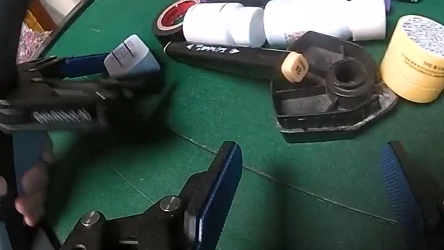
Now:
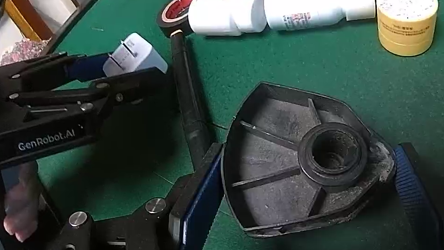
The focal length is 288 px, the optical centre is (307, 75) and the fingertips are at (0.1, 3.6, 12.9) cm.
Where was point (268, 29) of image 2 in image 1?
[267, 45]
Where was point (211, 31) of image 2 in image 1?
[206, 42]
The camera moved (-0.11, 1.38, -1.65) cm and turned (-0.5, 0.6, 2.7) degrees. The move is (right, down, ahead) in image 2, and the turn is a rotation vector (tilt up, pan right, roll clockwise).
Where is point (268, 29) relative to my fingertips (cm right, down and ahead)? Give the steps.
In image 1: (267, 45)
Lens distortion: small
Without the rotation = (267, 45) rotated by (0.5, -0.6, -2.7) degrees = (262, 44)
Parallax in y = 44 − 29 = 15 px
Pixels from centre = 44 − 75 = -31 px
Depth = (focal length × move down − pixels from centre × move ahead) ÷ parallax = (288 × 1.38 − (-31) × (-1.65)) ÷ 15 = (397.44 − 51.15) ÷ 15 = 346.29 ÷ 15 = 23.1 cm
Right of the camera = (x − centre x) × depth ÷ focal length = (268 − 307) × 23.1 ÷ 288 = -3.1 cm
Down from the camera = (y − centre y) × depth ÷ focal length = (29 − 75) × 23.1 ÷ 288 = -3.7 cm
From the fingertips = (right, down, depth) − fingertips = (-3.1, -3.7, 23.1) − (0.1, 3.6, 12.9) = (-3.2, -7.3, 10.2) cm
Between the fingers? no
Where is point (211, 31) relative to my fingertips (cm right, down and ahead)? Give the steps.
In image 1: (206, 42)
Lens distortion: too large to triangulate
Depth by eye ≈ 21.6 cm
Right of the camera ≈ -7.6 cm
Down from the camera ≈ -3.5 cm
From the fingertips = (right, down, depth) − fingertips = (-7.6, -3.5, 21.6) − (0.1, 3.6, 12.9) = (-7.7, -7.1, 8.7) cm
Between the fingers? no
